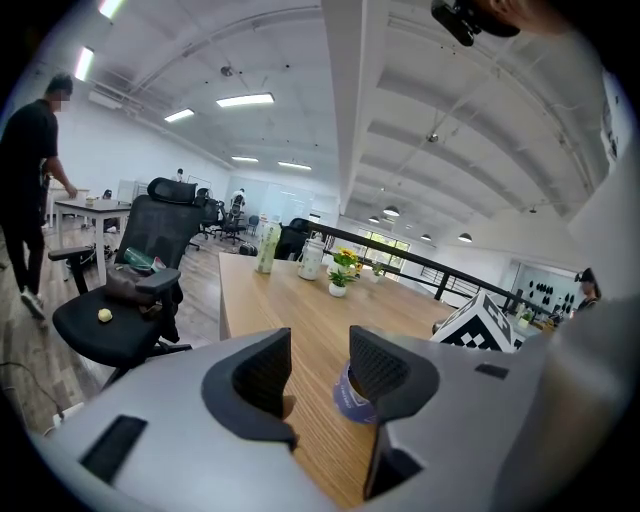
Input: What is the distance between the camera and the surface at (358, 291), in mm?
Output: around 665 mm
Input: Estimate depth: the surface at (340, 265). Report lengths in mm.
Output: around 730 mm
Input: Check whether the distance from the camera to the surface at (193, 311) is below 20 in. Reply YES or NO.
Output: NO
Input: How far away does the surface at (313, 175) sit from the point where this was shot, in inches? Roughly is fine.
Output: around 203 in
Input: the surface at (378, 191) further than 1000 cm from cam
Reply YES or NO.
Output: NO
